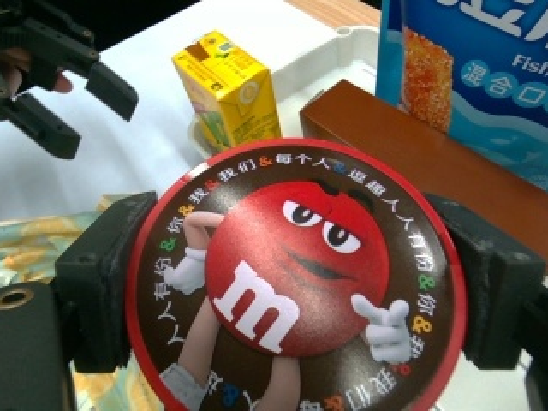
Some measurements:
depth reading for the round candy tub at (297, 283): 0.073 m
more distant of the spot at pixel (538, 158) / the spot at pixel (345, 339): the spot at pixel (538, 158)
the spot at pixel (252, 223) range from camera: 0.079 m
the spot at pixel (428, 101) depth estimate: 0.248 m
